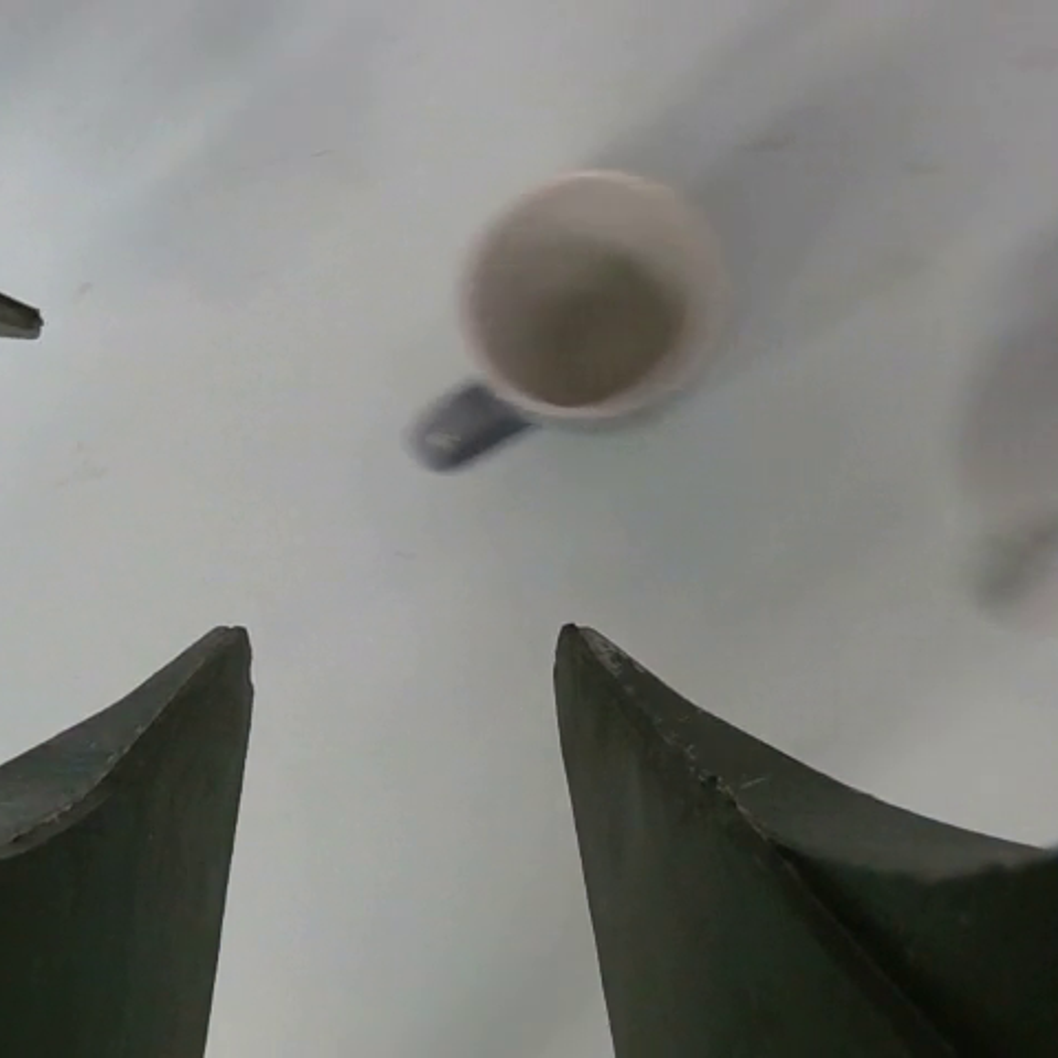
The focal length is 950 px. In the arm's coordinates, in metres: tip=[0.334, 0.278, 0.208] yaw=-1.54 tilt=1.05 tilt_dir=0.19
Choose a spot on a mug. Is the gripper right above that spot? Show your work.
Mug: pixel (596, 265)
Where the gripper would land: (549, 658)
Error right in the picture ≈ 0.024 m
Error up in the picture ≈ 0.118 m
Picture right, in the arm's axes = (cos(yaw), sin(yaw)) = (cos(-1.54), sin(-1.54)) = (0.031, -1.000)
Picture up, in the arm's axes = (-sin(yaw), cos(yaw)) = (1.000, 0.031)
Move = error right × picture right + error up × picture up = 0.024 × (0.031, -1.000) + 0.118 × (1.000, 0.031) = (0.119, -0.020) m
Target = tip + move = (0.334, 0.278) + (0.119, -0.020) = (0.453, 0.258) m
Length of the move = √(0.119² + (-0.020)²) = 0.121 m
Lined up (within 0.02 m)? 0.121 ≥ 0.02, so no
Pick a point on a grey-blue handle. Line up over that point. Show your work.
Grey-blue handle: pixel (466, 424)
Where the gripper would land: (549, 658)
Error right in the picture ≈ -0.027 m
Error up in the picture ≈ 0.085 m
Picture right, in the arm's axes = (cos(yaw), sin(yaw)) = (cos(-1.54), sin(-1.54)) = (0.031, -1.000)
Picture up, in the arm's axes = (-sin(yaw), cos(yaw)) = (1.000, 0.031)
Move = error right × picture right + error up × picture up = -0.027 × (0.031, -1.000) + 0.085 × (1.000, 0.031) = (0.084, 0.030) m
Target = tip + move = (0.334, 0.278) + (0.084, 0.030) = (0.418, 0.308) m
Length of the move = √(0.084² + 0.030²) = 0.089 m
Already lined up (within 0.02 m)? 0.089 ≥ 0.02, so no
